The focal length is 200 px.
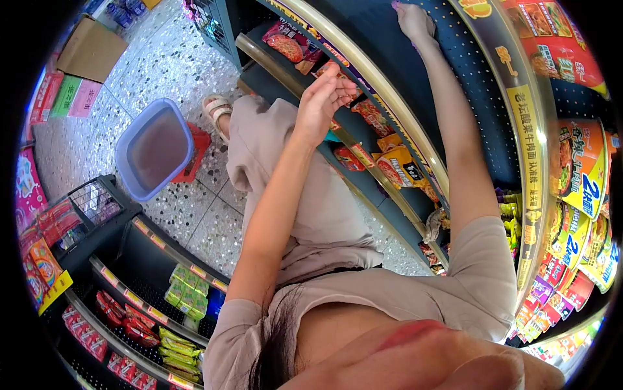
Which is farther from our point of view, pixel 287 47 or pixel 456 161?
pixel 287 47

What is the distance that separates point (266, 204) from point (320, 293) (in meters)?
0.169

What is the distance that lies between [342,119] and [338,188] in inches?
9.95

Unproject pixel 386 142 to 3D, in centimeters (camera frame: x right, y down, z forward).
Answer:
(20.9, -17.6, 59.1)

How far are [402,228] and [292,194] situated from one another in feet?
3.082

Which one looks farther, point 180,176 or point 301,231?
point 180,176

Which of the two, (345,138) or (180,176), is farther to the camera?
(180,176)

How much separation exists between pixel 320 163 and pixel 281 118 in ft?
0.377

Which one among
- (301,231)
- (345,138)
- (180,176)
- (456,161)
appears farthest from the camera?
(180,176)

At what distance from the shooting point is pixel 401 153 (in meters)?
0.514

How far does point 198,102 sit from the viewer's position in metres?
0.768

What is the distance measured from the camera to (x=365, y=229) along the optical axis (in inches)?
19.95

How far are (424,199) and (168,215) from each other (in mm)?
1248

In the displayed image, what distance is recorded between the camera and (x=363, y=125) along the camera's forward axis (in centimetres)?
56.8

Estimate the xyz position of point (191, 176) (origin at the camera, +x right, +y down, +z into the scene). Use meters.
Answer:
(-0.639, -0.107, 0.836)

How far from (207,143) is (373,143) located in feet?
2.465

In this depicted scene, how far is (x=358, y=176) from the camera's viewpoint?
0.895 m

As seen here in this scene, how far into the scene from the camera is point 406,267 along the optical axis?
1448 mm

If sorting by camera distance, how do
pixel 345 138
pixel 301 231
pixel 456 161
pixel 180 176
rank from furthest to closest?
pixel 180 176
pixel 345 138
pixel 301 231
pixel 456 161

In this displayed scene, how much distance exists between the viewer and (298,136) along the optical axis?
11.82 inches

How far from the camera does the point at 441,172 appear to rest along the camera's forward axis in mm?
346

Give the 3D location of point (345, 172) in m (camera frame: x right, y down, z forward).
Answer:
(0.111, -0.115, 0.878)

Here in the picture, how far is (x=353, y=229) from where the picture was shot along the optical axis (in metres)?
0.475
